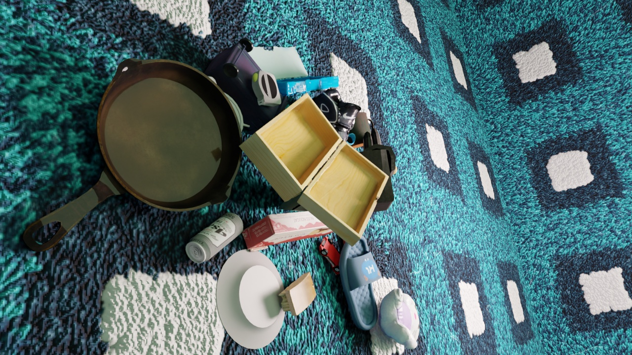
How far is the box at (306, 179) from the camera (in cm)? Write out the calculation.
Opposite edges: (257, 130), (364, 231)
True size across the line of sight: about 27.3 cm
Size in the image = sqrt((364 - 257)^2 + (231 - 130)^2) = 147 px
Focal length: about 450 px
Distance = focal length * true size / size in the image = 450 * 27.3 / 147 = 83.6 cm
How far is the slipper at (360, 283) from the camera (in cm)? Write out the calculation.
Opposite edges: (345, 242), (371, 329)
True size across the line of sight: about 20.1 cm
Size in the image = sqrt((371 - 345)^2 + (329 - 242)^2) = 91 px
Distance = focal length * true size / size in the image = 450 * 20.1 / 91 = 99.4 cm
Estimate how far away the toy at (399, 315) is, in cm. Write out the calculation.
Opposite edges: (398, 288), (398, 343)
True size across the line of sight: about 13.3 cm
Size in the image = 343 - 288 = 55 px
Distance = focal length * true size / size in the image = 450 * 13.3 / 55 = 108.8 cm
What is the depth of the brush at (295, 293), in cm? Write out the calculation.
Opposite edges: (282, 309), (313, 283)
True size across the line of sight: about 7.7 cm
Size in the image = sqrt((313 - 282)^2 + (309 - 283)^2) = 40 px
Distance = focal length * true size / size in the image = 450 * 7.7 / 40 = 86.6 cm
